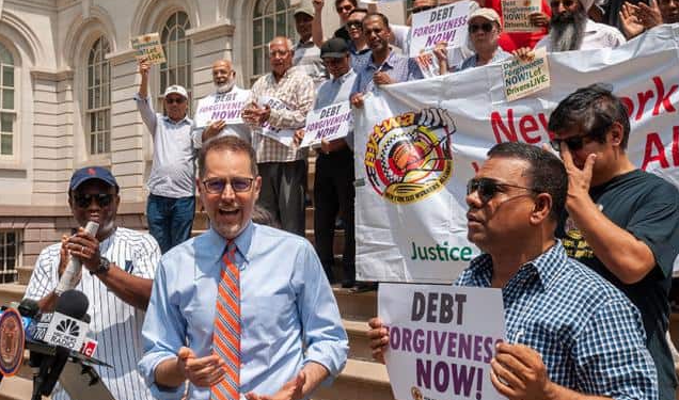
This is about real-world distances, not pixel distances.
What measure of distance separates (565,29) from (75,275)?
3723mm

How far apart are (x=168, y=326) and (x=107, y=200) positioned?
0.96m

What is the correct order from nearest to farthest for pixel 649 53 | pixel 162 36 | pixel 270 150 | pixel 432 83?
pixel 649 53 → pixel 432 83 → pixel 270 150 → pixel 162 36

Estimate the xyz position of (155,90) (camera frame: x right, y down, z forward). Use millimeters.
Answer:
(-4519, -2700, 18027)

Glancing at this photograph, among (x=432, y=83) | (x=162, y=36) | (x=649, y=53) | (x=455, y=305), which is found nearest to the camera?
(x=455, y=305)

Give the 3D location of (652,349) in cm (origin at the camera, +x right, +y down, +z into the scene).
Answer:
(94, 45, 217)

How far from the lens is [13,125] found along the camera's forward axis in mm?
20146

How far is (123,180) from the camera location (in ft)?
60.5

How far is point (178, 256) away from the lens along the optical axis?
235 centimetres

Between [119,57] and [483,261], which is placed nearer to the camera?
[483,261]

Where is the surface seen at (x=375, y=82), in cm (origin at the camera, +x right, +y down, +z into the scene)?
(29, -95, 593)

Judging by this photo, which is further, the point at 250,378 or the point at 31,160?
the point at 31,160

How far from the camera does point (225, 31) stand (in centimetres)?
1614

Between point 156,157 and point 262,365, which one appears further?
point 156,157

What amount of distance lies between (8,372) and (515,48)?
15.4 ft

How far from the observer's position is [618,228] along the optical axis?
84.2 inches

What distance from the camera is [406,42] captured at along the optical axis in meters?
7.58

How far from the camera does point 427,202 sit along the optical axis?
5.34 meters

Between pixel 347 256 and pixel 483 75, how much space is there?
196 cm

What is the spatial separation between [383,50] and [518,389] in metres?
5.11

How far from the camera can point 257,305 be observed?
88.9 inches

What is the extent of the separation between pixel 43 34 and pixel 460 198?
59.9ft

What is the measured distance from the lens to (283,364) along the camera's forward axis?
2.29 m
